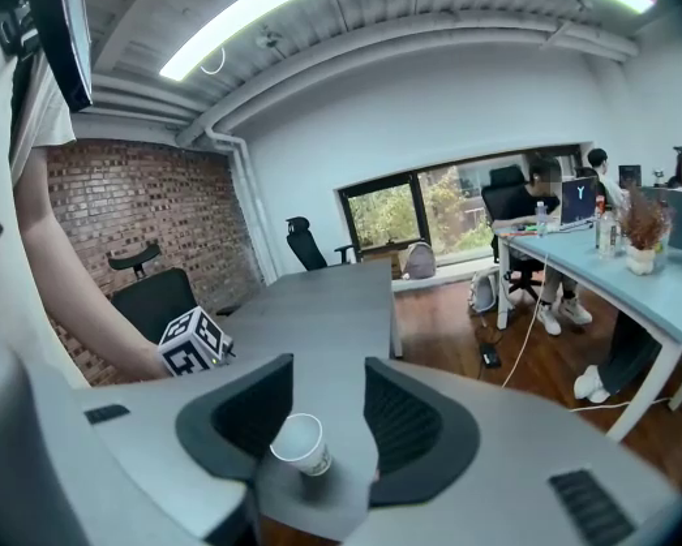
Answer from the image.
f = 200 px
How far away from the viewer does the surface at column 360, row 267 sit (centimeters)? about 107.3 centimeters
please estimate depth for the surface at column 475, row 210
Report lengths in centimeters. about 187.3 centimeters
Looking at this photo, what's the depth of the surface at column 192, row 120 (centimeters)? about 139.8 centimeters
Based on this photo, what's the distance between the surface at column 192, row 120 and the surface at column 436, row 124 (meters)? about 2.512 meters
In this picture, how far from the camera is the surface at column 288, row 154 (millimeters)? about 1916 millimeters
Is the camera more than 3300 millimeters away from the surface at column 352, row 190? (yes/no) no
